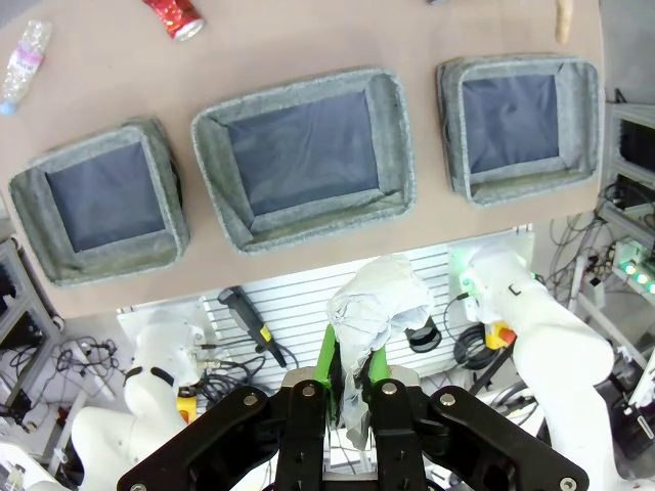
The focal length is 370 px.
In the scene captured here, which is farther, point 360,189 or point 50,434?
point 50,434

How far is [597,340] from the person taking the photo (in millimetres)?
543

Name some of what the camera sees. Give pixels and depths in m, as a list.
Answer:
- crumpled white paper wad [374,307]: 0.130 m

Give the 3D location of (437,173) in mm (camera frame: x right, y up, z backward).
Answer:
(177, 133, -602)

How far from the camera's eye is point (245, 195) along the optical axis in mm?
569

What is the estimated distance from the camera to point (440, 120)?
1.833 ft

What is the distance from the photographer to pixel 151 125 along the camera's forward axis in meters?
0.49

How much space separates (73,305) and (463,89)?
2.754ft

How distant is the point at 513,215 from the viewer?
657mm

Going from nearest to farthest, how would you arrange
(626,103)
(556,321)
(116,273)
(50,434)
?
1. (116,273)
2. (556,321)
3. (626,103)
4. (50,434)

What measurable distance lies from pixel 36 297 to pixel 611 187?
2.95 m

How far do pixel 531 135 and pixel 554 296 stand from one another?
1.77 m

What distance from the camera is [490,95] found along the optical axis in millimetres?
538

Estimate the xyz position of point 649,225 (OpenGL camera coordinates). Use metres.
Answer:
(1.609, 0.134, -1.389)

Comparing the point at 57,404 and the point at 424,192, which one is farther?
the point at 57,404

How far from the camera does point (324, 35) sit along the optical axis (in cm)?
47.9

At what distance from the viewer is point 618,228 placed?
5.938ft

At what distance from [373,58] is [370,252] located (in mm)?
328
